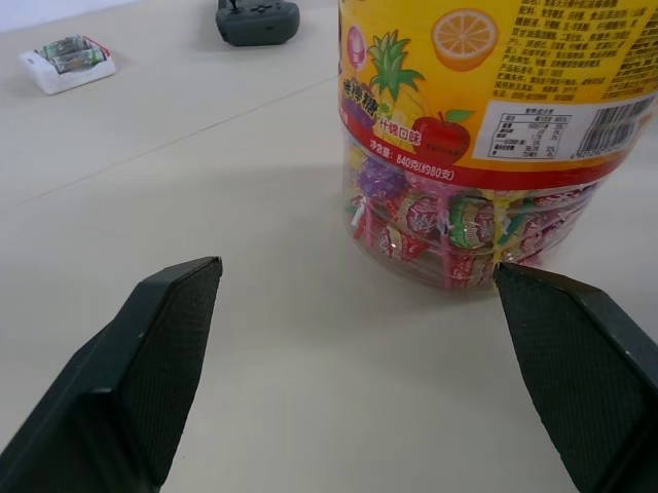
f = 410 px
Estimate depth: pixel <48, 62>.

35.6 centimetres

Checking: how far is pixel <205, 333> from my camera right now?

9.0 centimetres

For this image, determine the depth of pixel <580, 72>.

10.9 centimetres

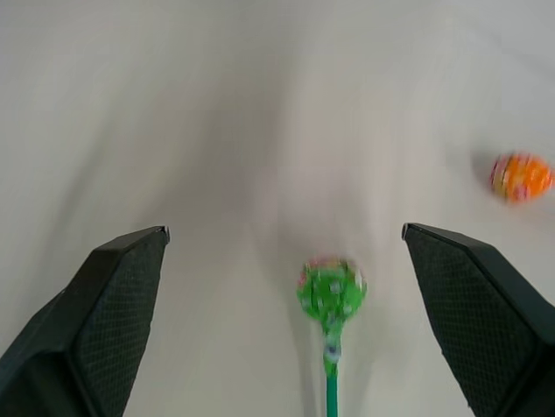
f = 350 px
Estimate depth: pixel <335, 377>.

12.5 centimetres

Checking: how far is pixel <408, 241> from my camera right now?

10.2 centimetres

For this image, determine the depth of pixel <520, 192>.

16.5 centimetres

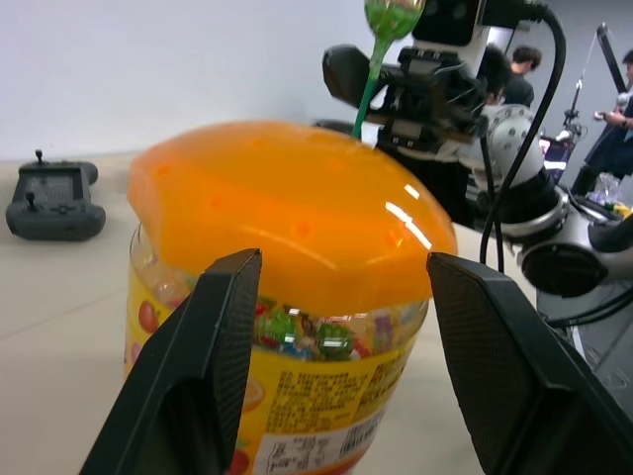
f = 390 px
Estimate depth: pixel <451, 296>.

8.9 centimetres

Checking: how far is pixel <406, 237> from my camera right now?

13.1 centimetres

For this image, determine the depth of pixel <520, 131>.

29.7 centimetres

